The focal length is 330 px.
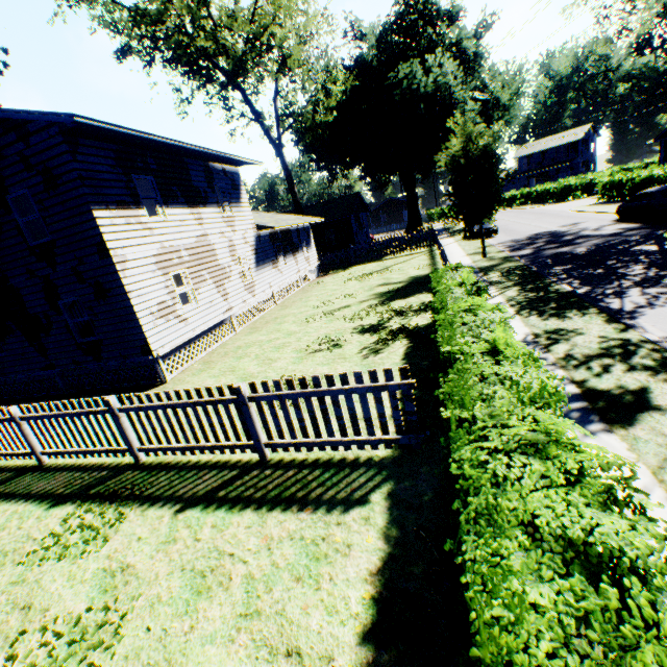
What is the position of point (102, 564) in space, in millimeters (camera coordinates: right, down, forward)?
(-3423, 3423, 4945)

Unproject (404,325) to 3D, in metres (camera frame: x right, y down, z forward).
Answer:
(2.54, -0.28, 11.85)

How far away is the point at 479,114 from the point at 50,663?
2010 inches

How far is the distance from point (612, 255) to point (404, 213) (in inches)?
2463

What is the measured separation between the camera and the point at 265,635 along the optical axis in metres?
3.55

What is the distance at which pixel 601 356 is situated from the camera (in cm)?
689

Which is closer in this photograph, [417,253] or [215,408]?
[215,408]

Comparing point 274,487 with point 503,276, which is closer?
point 274,487

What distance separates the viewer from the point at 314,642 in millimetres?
3387

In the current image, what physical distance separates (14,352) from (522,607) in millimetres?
17905

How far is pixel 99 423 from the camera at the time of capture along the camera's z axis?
24.2 ft

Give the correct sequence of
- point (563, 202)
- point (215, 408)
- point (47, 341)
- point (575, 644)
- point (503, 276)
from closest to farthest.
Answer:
point (575, 644), point (215, 408), point (47, 341), point (503, 276), point (563, 202)

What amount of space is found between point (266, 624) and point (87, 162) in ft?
41.2

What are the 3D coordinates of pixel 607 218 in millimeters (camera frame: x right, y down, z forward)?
(19124, -8050, 23312)

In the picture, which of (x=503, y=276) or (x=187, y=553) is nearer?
(x=187, y=553)

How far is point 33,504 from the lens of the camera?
677cm

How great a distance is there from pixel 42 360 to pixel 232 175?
12290 mm

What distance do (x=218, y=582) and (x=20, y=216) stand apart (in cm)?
1309

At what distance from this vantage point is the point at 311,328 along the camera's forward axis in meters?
14.2

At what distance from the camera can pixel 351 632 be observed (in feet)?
11.1

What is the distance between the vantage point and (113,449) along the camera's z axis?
7.49 m

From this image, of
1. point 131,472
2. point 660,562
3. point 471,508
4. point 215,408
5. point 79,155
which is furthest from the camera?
point 79,155

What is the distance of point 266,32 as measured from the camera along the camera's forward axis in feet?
85.6
